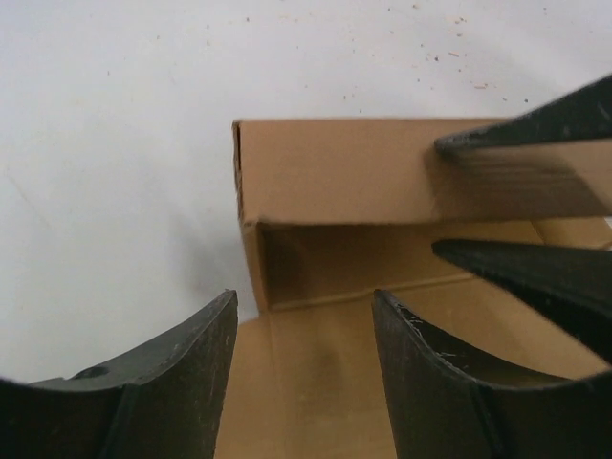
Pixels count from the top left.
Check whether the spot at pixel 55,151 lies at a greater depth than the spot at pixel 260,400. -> Yes
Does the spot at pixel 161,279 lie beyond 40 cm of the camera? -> No
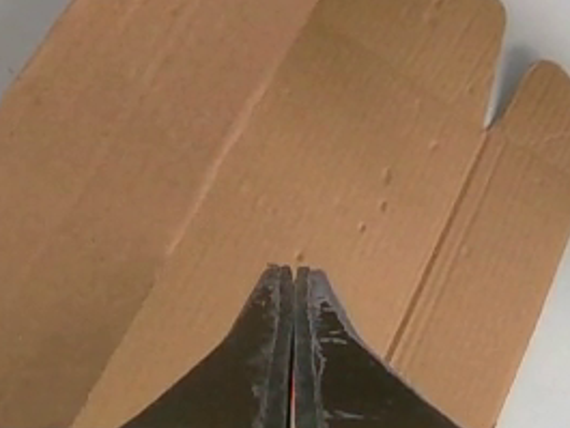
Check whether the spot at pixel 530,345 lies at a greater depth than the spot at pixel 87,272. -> Yes
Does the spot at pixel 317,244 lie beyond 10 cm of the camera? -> Yes
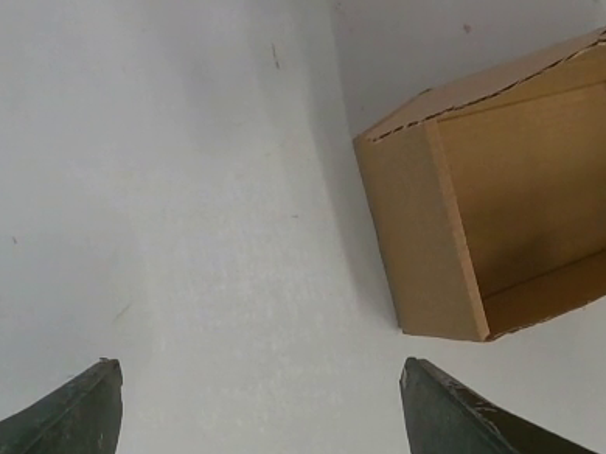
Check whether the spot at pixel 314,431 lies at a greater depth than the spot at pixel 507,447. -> Yes
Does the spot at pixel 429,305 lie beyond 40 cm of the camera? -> No
